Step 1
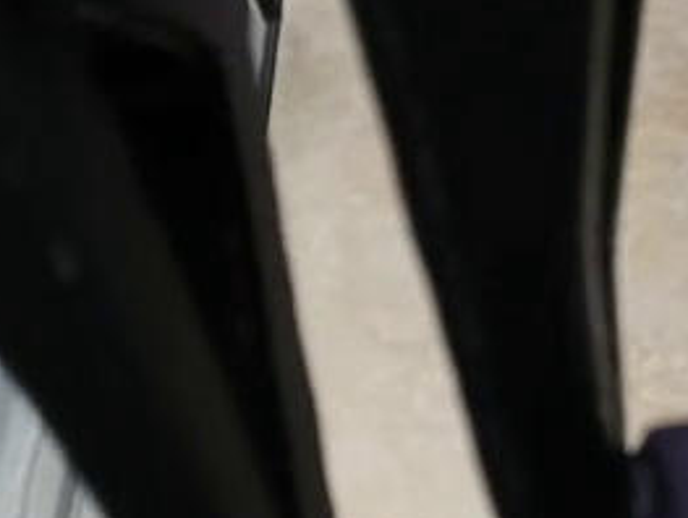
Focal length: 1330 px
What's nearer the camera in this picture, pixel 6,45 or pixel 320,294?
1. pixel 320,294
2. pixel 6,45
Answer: 2
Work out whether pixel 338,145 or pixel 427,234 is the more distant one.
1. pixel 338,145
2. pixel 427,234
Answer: 1
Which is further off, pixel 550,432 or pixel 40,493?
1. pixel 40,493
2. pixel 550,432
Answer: 1
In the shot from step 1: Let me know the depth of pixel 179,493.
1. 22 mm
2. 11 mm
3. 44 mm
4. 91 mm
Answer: 4
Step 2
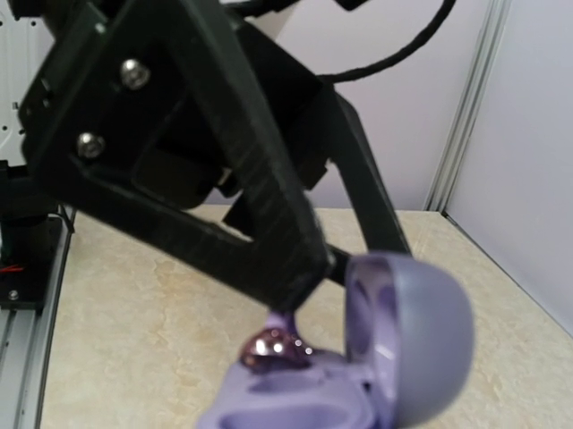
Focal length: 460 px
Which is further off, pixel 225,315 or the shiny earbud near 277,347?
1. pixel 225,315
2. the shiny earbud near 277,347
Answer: 1
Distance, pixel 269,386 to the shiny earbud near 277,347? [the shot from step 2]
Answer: 11 mm
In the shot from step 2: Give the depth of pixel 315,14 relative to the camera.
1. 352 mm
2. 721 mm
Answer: 2
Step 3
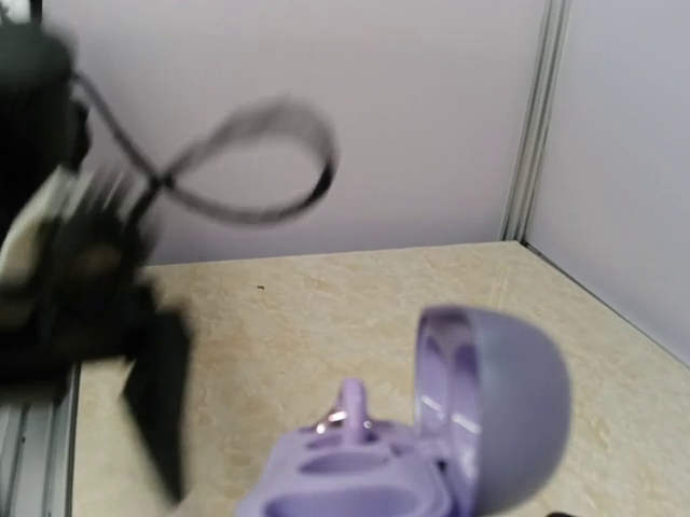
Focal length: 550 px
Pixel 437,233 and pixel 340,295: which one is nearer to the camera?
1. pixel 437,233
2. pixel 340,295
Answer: 2
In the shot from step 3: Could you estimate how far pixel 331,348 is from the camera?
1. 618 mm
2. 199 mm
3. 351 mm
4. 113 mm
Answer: 1
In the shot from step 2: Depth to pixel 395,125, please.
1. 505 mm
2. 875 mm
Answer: 2
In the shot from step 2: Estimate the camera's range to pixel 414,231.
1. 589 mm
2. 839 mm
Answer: 2
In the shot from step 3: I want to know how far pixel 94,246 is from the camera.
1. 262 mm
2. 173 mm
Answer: 2
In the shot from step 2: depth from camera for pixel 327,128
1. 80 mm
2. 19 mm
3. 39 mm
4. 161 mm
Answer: 4
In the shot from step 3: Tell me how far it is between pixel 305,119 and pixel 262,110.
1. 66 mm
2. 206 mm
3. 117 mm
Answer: 1
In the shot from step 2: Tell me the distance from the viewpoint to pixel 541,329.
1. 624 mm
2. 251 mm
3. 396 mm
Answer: 1
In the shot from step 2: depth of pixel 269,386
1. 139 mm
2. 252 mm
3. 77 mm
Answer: 3
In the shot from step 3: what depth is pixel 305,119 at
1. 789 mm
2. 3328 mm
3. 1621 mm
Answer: 1
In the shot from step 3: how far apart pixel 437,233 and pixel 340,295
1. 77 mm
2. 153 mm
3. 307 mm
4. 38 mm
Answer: 3
